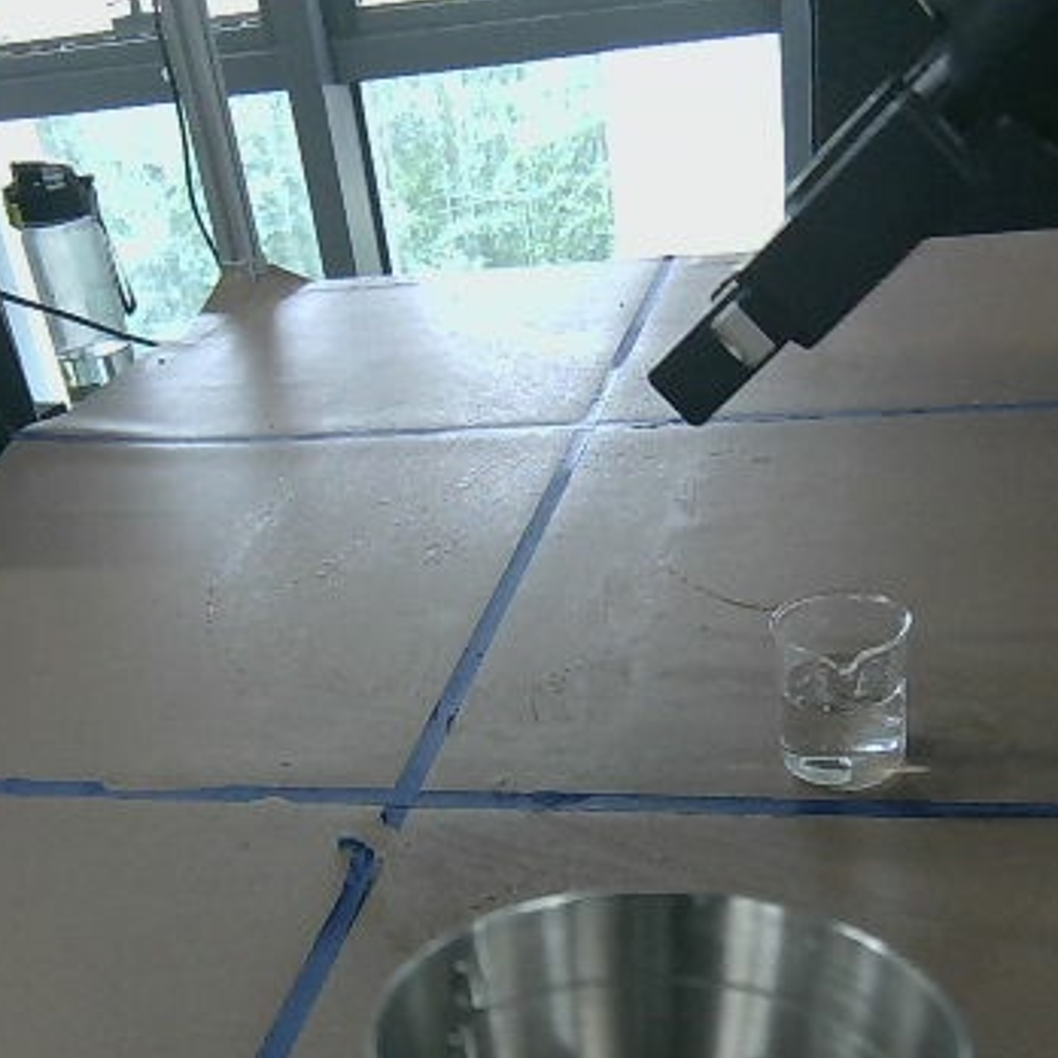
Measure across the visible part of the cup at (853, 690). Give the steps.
True span ~ 4.4 cm
Edge pixels: (779, 690), (904, 690)
Span in the image = 904 - 779 = 125 px
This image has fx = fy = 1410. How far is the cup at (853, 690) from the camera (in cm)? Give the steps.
Depth = focal length * true span / span in the image = 1410 * 4.4 / 125 = 49.6 cm
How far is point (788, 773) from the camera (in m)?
0.535
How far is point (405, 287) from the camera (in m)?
1.214
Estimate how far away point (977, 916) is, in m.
0.452
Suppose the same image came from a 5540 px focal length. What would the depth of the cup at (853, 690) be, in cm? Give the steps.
Depth = focal length * true span / span in the image = 5540 * 4.4 / 125 = 195.0 cm
